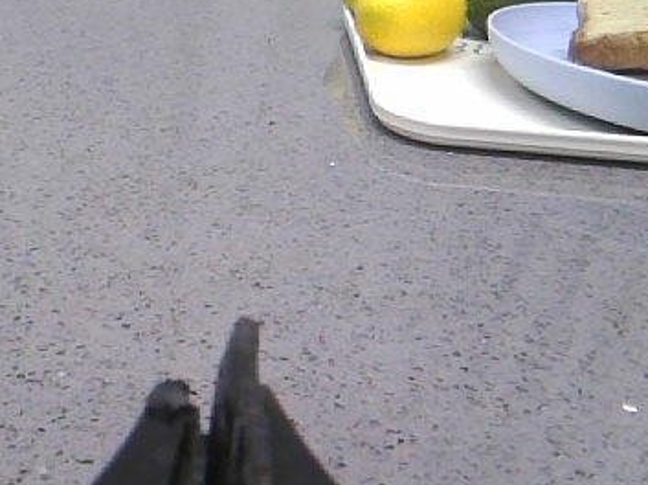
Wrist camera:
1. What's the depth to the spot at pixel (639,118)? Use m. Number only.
0.453
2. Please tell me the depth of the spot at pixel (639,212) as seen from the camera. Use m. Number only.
0.400
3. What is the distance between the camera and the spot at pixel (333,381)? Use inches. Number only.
10.2
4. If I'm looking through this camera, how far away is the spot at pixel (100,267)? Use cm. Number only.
29.7
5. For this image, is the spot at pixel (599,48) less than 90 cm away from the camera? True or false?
true
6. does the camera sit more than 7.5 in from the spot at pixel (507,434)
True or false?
true
